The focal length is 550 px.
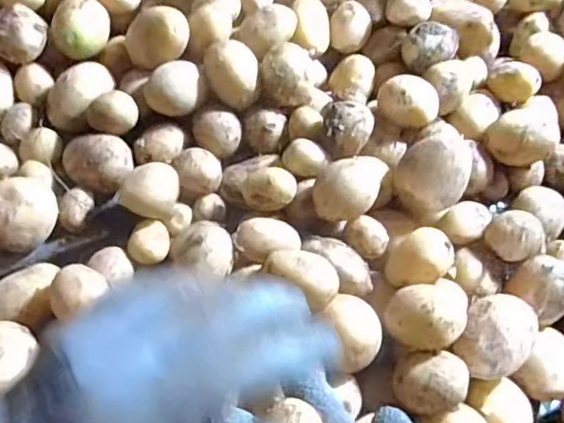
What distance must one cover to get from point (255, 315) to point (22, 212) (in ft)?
0.796

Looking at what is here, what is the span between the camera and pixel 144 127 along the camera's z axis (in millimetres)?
439

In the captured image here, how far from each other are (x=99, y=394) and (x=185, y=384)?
2.9cm

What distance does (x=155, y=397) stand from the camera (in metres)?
0.187

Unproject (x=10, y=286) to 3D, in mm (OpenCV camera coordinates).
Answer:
(-181, 50, 363)

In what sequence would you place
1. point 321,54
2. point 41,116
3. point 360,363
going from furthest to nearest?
point 321,54 → point 41,116 → point 360,363

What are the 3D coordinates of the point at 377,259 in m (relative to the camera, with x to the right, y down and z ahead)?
(0.068, 0.034, 0.401)

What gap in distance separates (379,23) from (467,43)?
0.081 metres

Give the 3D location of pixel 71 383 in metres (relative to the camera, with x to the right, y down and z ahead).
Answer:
(-0.074, 0.060, 0.193)

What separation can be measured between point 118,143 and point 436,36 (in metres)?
0.276

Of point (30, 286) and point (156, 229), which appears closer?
point (30, 286)

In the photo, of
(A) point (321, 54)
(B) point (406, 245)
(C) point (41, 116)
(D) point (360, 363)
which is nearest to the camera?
(D) point (360, 363)

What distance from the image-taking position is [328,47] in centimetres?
49.2

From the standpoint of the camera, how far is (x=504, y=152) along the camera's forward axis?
0.462 m

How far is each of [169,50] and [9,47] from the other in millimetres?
126

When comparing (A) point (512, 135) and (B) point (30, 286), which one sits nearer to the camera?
(B) point (30, 286)

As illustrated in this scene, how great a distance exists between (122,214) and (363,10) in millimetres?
276

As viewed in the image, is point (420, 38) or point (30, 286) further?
point (420, 38)

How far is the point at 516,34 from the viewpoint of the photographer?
53.4 cm

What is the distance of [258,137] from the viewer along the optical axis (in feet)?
1.469

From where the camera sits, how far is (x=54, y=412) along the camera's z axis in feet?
0.627

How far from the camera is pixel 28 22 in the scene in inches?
16.68

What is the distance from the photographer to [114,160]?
41.1 cm
